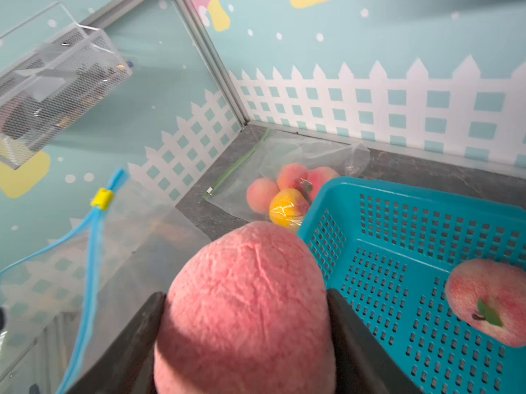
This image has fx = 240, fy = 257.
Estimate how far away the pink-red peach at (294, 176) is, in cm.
48.8
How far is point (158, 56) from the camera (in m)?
0.618
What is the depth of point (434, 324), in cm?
29.2
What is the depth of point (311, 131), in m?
0.651
